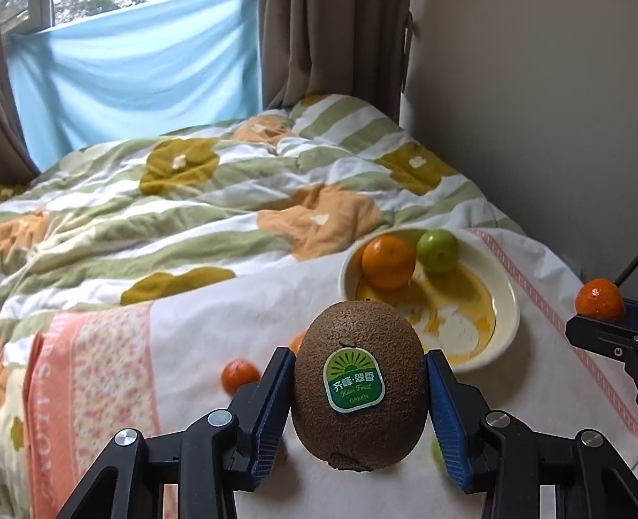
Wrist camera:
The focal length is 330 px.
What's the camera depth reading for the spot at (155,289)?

around 603 mm

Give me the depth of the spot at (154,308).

around 350 mm

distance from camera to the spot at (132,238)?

around 700 mm

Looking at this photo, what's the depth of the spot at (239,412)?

around 81 mm

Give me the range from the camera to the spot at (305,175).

around 840 mm

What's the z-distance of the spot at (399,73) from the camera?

around 1227 mm

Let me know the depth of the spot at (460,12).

around 843 mm

